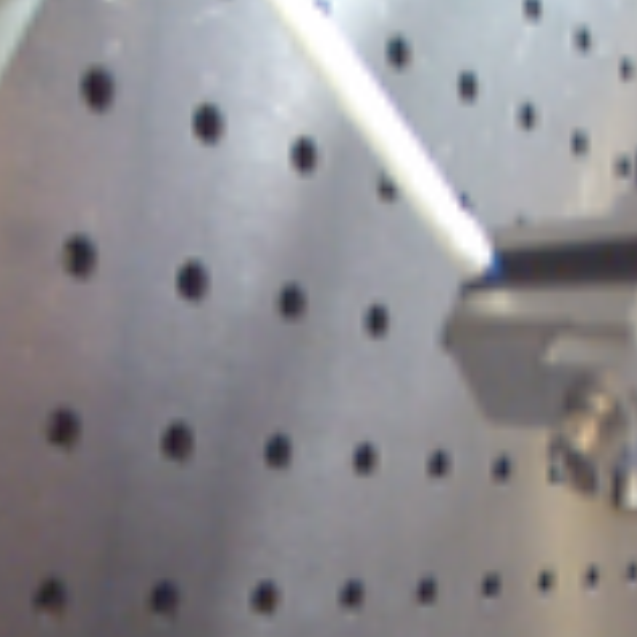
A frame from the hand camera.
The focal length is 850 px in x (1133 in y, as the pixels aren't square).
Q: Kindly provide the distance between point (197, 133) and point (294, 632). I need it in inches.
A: Looks like 3.5 in.
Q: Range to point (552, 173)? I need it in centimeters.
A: Close to 23.8 cm.
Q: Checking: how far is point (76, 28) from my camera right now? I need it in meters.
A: It's about 0.153 m away.
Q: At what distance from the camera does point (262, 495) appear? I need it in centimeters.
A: Its depth is about 18.1 cm.
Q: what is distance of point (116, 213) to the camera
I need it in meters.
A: The camera is 0.160 m from point (116, 213).
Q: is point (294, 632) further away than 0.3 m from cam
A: nope
